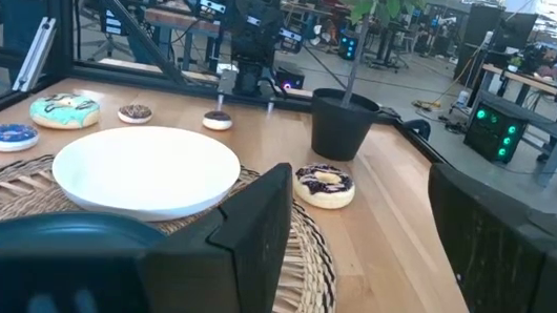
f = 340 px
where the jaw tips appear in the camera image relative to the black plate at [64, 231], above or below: above
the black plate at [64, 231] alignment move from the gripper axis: 221 mm to the left and 121 mm down
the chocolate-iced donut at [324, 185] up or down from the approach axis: down
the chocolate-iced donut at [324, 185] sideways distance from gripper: 9 mm to the left
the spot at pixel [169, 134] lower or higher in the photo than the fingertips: higher
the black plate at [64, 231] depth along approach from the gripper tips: 132 mm
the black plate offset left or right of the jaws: 221 mm to the left
